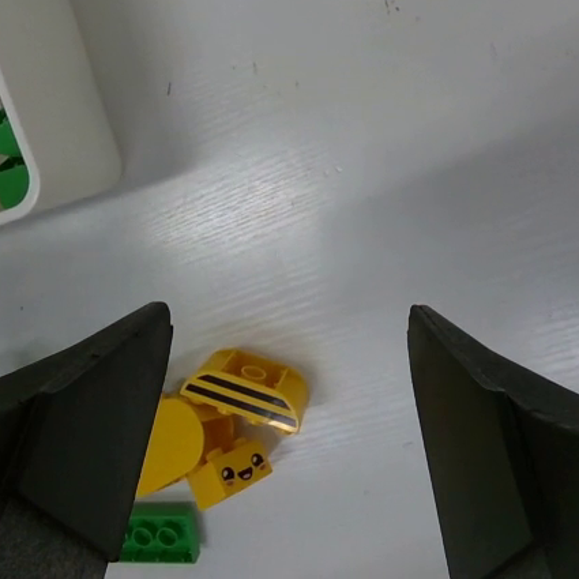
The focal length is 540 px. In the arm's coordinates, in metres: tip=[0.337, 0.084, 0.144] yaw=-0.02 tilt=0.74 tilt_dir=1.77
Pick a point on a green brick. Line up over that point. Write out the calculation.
Green brick: at (164, 530)
Where the gripper would land: (346, 246)
Error right in the picture: about -0.106 m
Error up in the picture: about -0.174 m
Picture right, in the arm's axes = (cos(yaw), sin(yaw)) = (cos(-0.02), sin(-0.02)) = (1.000, -0.020)
Picture up, in the arm's axes = (-sin(yaw), cos(yaw)) = (0.020, 1.000)
Move = error right * picture right + error up * picture up = -0.106 * (1.000, -0.020) + (-0.174) * (0.020, 1.000) = (-0.109, -0.172) m
Target = tip + move = (0.337, 0.084) + (-0.109, -0.172) = (0.228, -0.088) m
Distance to move = sqrt((-0.109)^2 + (-0.172)^2) = 0.204 m
Lined up already (within 0.02 m)? 0.204 >= 0.02, so no
